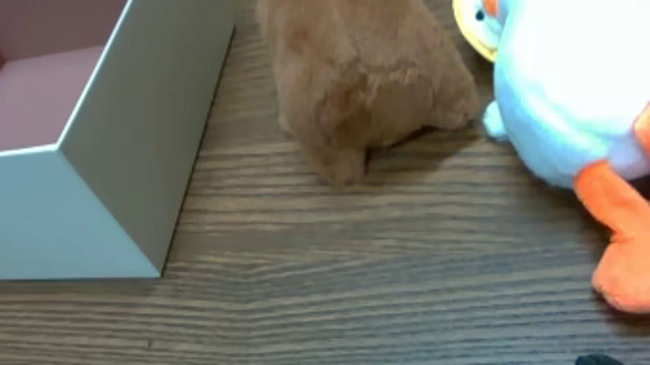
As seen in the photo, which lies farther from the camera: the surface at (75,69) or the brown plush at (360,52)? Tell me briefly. The surface at (75,69), I'd say.
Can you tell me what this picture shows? It shows a brown furry plush between an open pale box and a white and light blue stuffed toy with orange parts, all on a wood-grain surface.
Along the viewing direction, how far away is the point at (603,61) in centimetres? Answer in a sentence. I'd estimate 21.9 centimetres.
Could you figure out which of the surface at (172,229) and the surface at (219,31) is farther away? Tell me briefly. The surface at (219,31), I'd say.
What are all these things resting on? A wood-grain surface
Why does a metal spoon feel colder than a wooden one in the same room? Metal conducts heat away from your hand faster than wood does.
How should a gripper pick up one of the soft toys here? Close gently around the thick part of its body, so the fabric isn't pinched or torn.
